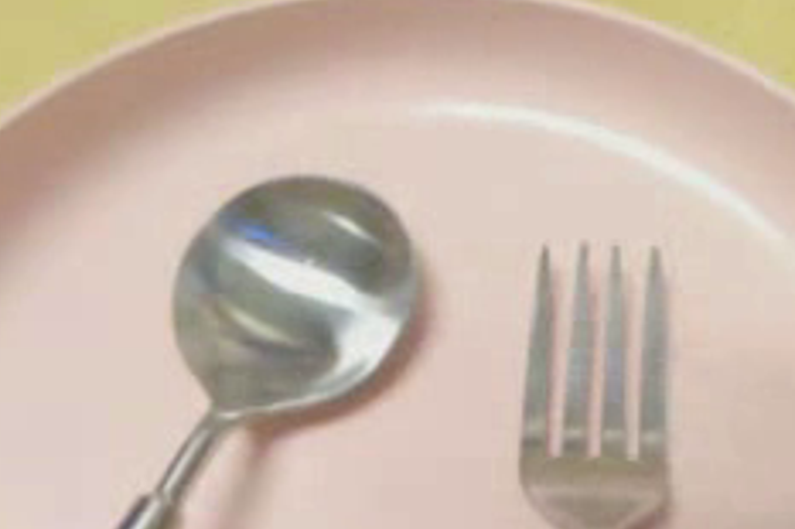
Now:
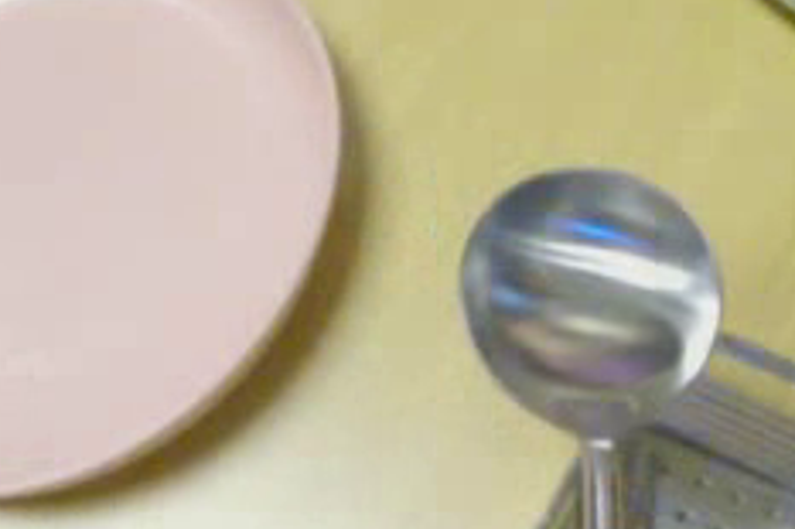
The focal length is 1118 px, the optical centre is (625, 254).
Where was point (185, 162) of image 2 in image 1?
[693, 376]
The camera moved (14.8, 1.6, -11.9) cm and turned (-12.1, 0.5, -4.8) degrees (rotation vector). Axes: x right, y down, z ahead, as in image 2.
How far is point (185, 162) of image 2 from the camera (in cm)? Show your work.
Same point in image 1: (693, 376)
Lens distortion: too large to triangulate
Estimated depth ≈ 33.0 cm
